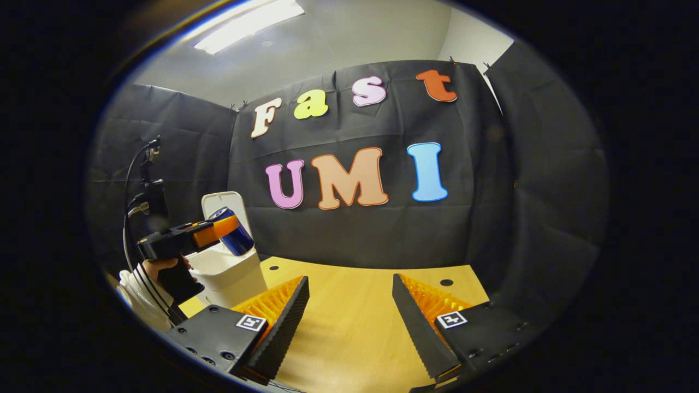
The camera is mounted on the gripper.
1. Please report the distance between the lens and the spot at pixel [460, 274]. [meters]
0.591 m.
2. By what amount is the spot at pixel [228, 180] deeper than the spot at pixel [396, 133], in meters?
0.436 m.
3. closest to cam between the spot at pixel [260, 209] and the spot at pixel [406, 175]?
The spot at pixel [406, 175].
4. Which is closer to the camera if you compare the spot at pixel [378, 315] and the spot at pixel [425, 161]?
The spot at pixel [378, 315].
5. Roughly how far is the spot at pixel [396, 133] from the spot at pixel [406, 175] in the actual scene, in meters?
0.239 m.
